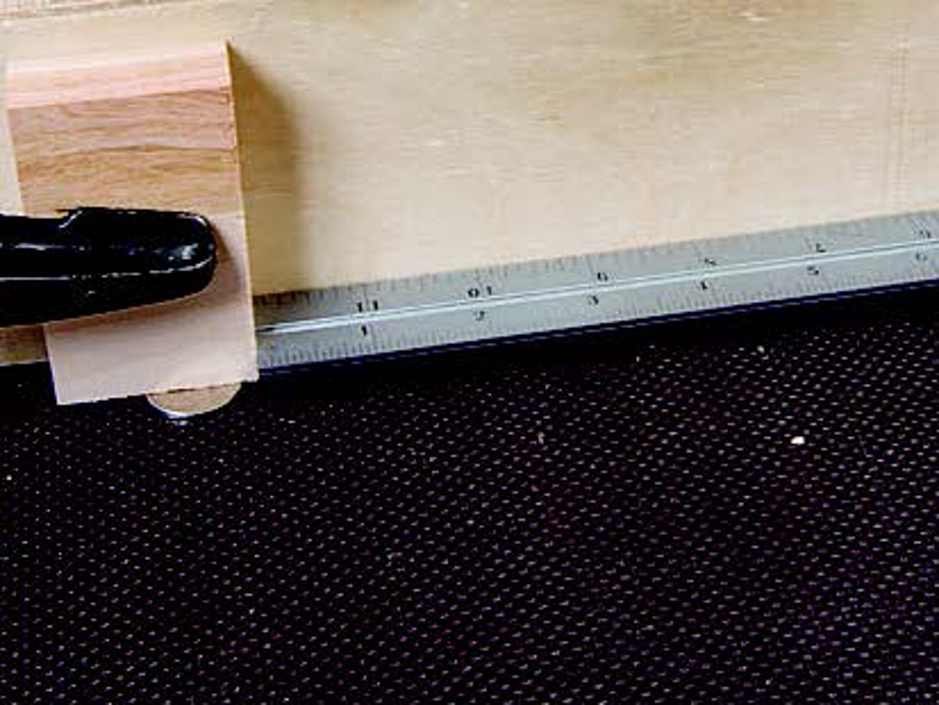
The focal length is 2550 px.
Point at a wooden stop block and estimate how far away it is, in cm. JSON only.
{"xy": [139, 169], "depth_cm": 56.2}
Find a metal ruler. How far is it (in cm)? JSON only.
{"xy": [771, 264], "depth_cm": 61.4}
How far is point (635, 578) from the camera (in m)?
0.548
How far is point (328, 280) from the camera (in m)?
0.608
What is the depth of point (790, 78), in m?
0.593
